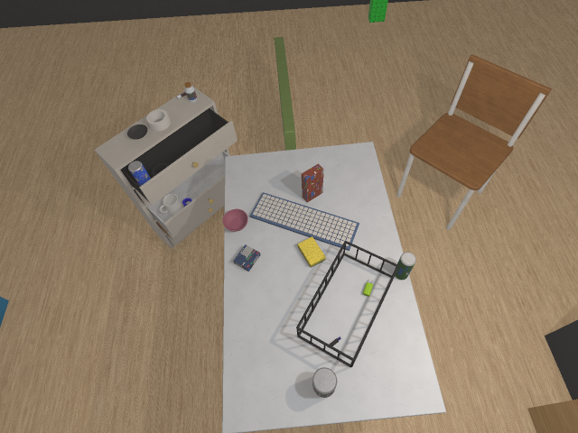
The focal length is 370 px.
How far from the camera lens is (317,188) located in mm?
1563

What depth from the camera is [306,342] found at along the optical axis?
4.242 feet

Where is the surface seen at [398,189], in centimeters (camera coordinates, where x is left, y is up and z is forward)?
(-72.5, 17.6, 247.6)

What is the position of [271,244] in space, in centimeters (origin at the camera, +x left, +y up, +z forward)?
(7.0, -11.4, 150.0)

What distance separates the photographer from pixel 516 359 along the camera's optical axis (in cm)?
195.8

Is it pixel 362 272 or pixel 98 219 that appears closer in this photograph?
pixel 362 272

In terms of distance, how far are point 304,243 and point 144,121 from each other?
106.8 centimetres

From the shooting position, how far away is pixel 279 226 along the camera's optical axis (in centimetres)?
153.5

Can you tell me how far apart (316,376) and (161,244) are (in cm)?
162.3

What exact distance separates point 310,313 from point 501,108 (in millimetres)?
1572

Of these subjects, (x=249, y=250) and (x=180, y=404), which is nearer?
(x=249, y=250)

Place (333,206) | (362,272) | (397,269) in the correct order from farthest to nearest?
(333,206) > (362,272) > (397,269)

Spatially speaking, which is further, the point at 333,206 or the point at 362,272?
the point at 333,206

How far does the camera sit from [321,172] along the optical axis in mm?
1490

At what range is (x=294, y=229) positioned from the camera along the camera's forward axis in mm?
1514

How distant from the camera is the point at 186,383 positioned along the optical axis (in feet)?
6.514

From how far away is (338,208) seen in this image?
1.571 meters

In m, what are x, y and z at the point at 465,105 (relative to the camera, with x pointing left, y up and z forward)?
(-1.020, 0.639, 2.165)

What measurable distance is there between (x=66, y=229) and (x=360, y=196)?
205.5cm

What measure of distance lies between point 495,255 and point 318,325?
1493mm

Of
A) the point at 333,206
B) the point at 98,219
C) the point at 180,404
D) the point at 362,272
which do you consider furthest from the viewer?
the point at 98,219

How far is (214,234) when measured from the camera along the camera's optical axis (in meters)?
2.458

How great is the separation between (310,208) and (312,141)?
1391mm
